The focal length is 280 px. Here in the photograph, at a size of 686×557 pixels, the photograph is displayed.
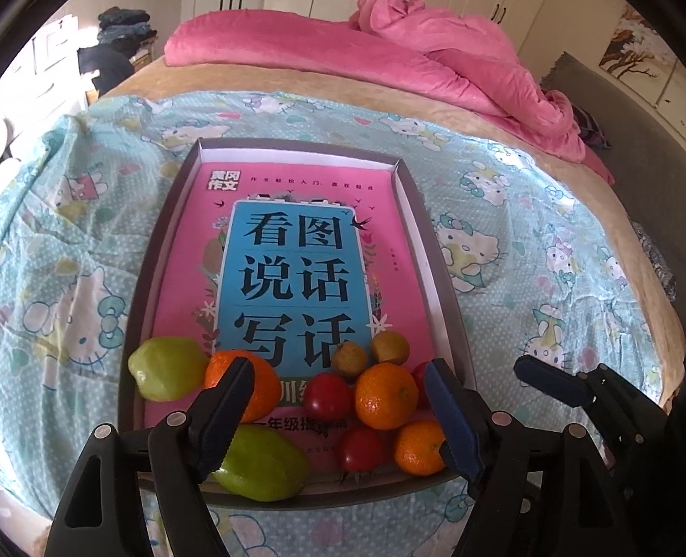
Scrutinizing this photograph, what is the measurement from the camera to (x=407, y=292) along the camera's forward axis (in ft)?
0.753

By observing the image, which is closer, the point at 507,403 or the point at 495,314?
the point at 507,403

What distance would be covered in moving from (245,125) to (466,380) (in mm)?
378

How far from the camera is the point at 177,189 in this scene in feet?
0.682

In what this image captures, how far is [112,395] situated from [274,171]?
0.250 m

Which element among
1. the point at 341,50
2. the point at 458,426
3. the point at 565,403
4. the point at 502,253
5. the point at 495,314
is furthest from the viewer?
the point at 341,50

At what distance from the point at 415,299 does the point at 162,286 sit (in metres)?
0.202

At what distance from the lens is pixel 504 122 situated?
25.03 inches

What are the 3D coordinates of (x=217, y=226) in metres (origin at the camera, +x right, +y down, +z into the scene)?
(-0.107, -0.045, 0.220)

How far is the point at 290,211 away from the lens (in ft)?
0.816

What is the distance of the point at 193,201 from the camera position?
0.228 m

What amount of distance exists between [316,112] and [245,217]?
9.94 inches

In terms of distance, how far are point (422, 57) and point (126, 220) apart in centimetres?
79.8

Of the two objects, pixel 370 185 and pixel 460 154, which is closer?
pixel 370 185

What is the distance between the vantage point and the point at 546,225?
1.246ft

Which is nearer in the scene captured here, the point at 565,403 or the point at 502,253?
the point at 565,403

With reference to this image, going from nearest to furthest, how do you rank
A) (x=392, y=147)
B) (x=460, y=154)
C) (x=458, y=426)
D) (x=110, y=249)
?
(x=458, y=426) → (x=110, y=249) → (x=392, y=147) → (x=460, y=154)

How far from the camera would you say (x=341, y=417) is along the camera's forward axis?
0.490ft

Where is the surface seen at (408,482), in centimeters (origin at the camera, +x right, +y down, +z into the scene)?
(4.0, 12.3, 13.4)

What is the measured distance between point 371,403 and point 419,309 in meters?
0.100

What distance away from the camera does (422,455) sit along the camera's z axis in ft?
0.442

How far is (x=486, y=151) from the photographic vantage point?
1.538ft

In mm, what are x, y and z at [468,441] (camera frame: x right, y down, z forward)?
(37, 48, 67)
